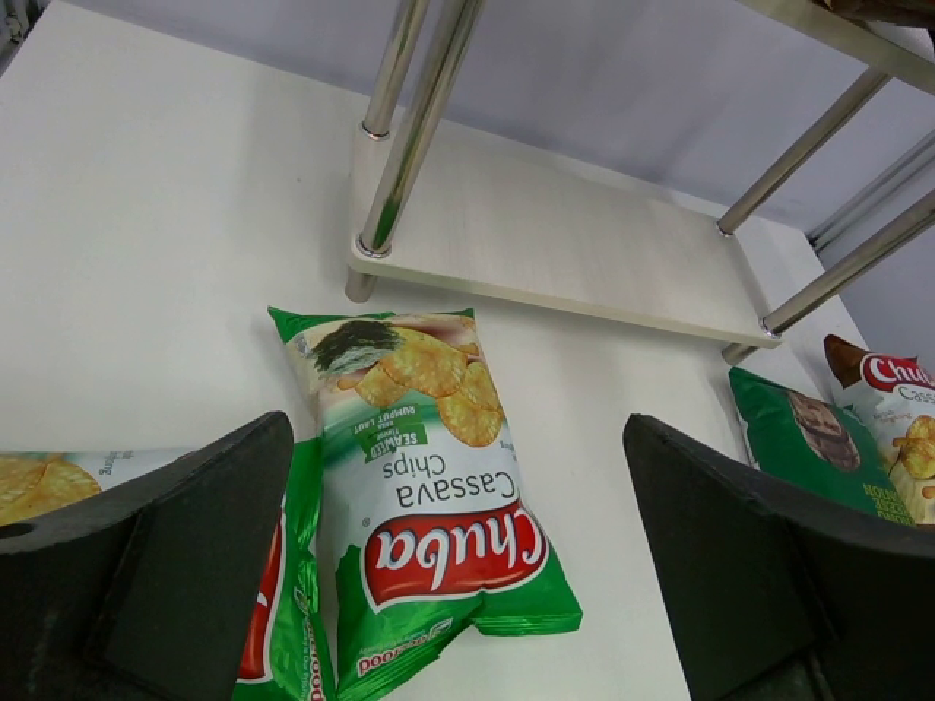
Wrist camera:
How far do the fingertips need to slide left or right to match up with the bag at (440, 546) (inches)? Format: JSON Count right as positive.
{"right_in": -0.6}
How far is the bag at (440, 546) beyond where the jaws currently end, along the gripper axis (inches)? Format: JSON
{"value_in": 2.1}
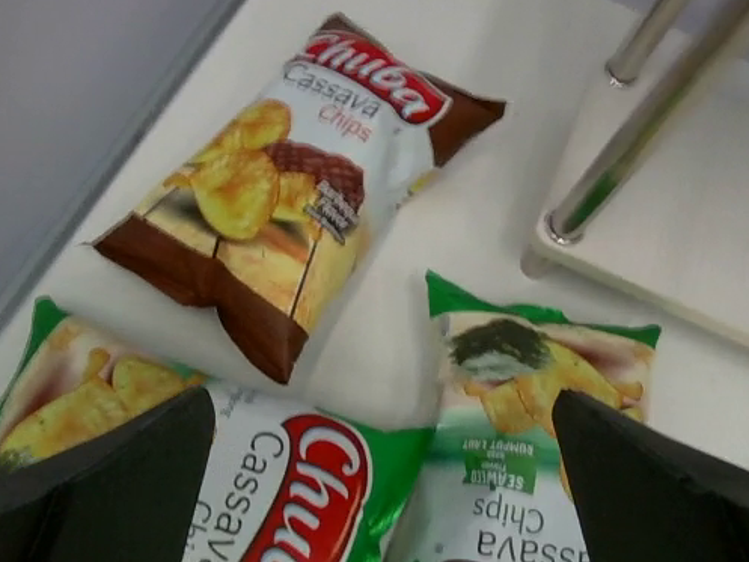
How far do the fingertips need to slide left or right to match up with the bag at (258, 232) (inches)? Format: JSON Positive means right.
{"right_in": -3.4}
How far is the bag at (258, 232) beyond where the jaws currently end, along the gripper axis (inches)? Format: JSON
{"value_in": 8.1}
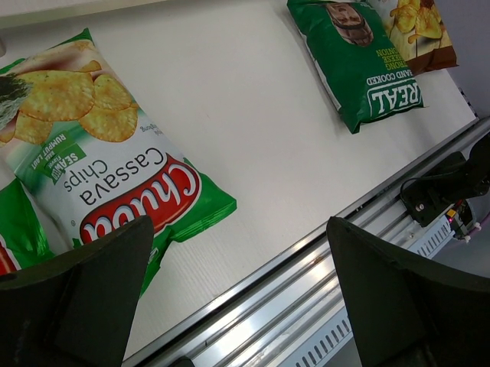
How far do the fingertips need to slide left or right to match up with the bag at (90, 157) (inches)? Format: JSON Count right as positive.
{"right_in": -5.5}
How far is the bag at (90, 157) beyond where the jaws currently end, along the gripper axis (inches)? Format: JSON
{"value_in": 4.4}
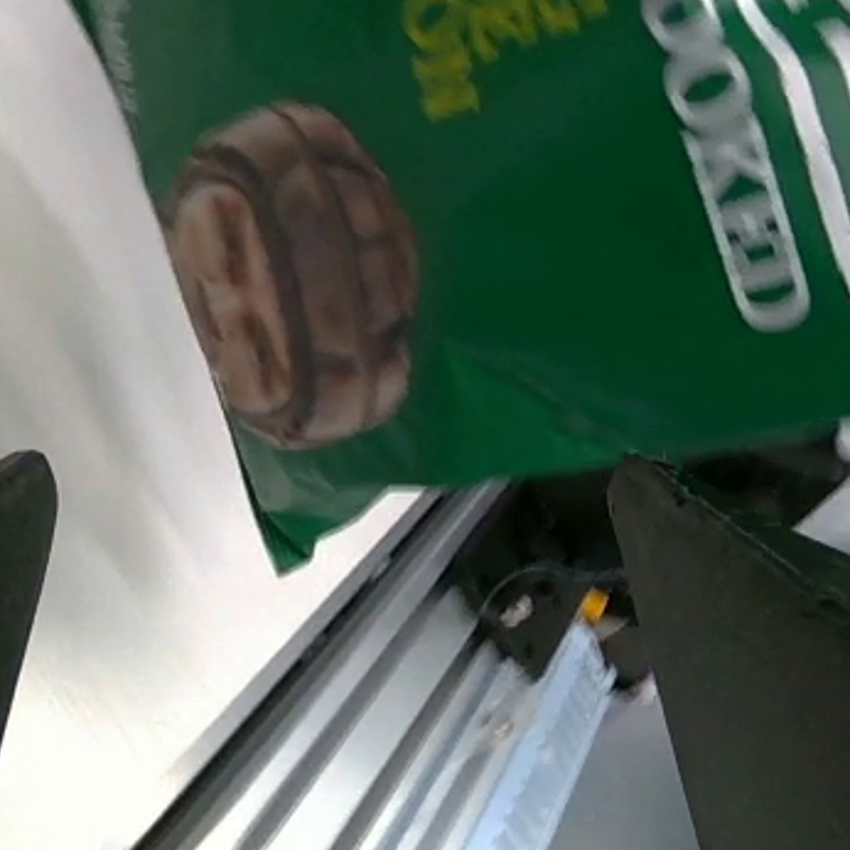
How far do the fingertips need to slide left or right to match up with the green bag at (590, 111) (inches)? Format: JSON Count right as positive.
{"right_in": 1.8}
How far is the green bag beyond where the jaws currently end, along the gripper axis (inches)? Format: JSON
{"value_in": 2.5}
